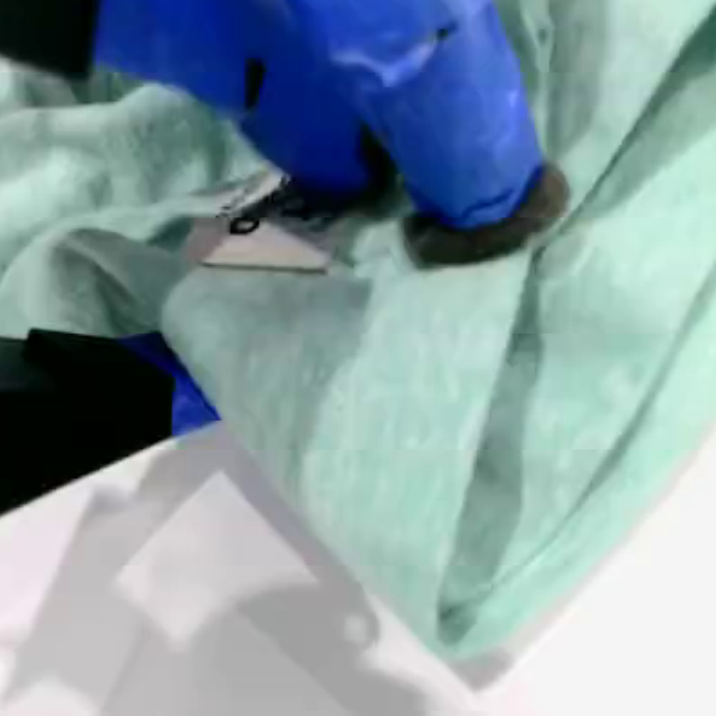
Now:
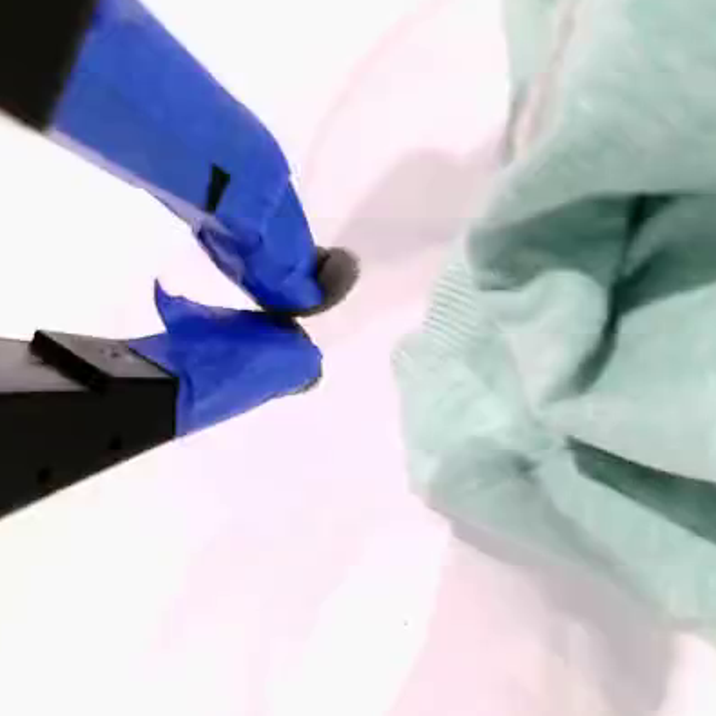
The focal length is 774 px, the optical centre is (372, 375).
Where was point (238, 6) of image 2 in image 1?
out of view
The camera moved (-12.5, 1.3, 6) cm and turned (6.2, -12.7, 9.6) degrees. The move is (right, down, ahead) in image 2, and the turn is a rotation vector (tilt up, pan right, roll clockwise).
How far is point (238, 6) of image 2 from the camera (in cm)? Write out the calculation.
Match in image 1: out of view, so can't triangulate
Estimated depth ≈ 30.6 cm
